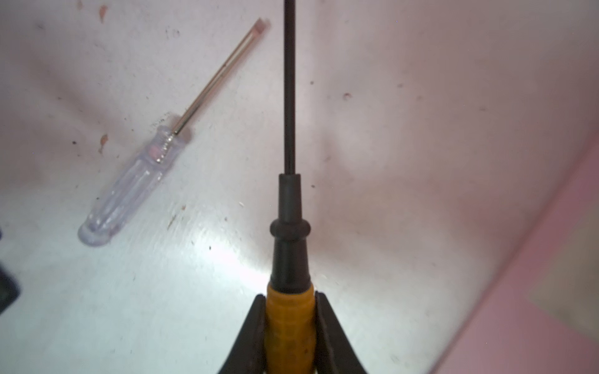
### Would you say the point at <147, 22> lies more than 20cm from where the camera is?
No

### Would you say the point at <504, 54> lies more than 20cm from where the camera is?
No

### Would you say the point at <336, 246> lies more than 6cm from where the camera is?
Yes

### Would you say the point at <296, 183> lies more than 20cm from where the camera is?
No

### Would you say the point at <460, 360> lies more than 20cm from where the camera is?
No

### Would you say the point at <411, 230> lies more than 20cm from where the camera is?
No

